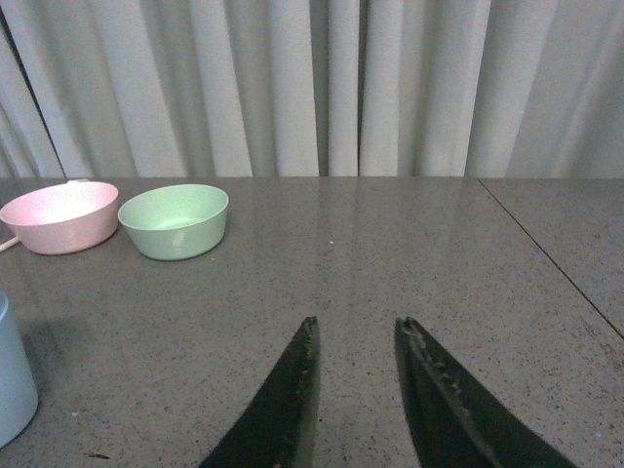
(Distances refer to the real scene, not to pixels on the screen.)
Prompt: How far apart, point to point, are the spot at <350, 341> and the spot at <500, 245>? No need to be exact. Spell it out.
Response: two hundred thirty-four millimetres

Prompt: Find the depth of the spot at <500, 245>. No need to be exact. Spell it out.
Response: four hundred thirty-five millimetres

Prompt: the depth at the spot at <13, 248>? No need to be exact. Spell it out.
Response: four hundred thirty-six millimetres

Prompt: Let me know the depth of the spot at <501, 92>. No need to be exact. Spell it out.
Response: five hundred fifty-eight millimetres

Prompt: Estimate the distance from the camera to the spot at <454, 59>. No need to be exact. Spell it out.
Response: five hundred twenty-four millimetres

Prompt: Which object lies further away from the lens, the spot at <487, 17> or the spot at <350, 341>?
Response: the spot at <487, 17>

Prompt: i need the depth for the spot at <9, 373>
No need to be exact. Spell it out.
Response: two hundred twenty-six millimetres

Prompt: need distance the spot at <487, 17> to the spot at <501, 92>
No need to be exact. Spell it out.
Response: one hundred seven millimetres

